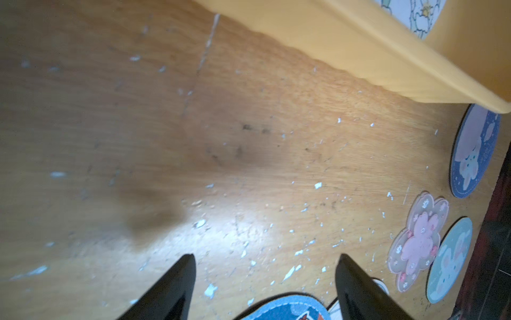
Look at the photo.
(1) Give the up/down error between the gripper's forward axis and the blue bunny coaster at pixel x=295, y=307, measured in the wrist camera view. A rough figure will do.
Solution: 11 cm down
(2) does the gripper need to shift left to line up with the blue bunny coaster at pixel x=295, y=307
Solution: no
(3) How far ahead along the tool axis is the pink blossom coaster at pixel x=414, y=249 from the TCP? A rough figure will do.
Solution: 13 cm
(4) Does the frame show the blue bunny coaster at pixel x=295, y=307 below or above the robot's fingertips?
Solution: below
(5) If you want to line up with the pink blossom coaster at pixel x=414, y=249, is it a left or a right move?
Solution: right
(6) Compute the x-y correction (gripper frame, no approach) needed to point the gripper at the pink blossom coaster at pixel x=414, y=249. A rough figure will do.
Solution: 24 cm right; 15 cm down
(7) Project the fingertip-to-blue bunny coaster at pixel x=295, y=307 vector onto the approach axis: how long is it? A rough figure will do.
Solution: 3 cm
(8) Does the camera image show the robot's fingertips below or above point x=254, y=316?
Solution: above
